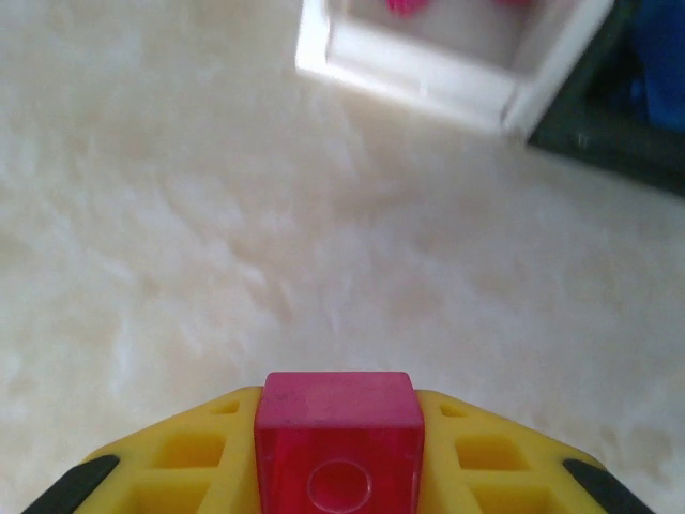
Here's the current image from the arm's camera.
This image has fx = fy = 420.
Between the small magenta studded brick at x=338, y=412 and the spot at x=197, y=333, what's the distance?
about 161 mm
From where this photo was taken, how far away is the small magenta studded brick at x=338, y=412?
about 74 mm
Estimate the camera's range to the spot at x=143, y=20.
about 238 mm
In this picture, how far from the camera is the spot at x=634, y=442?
about 219 mm
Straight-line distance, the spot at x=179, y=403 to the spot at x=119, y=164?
about 131 mm
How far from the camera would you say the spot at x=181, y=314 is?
about 218 mm
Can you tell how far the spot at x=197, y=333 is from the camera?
about 217 mm
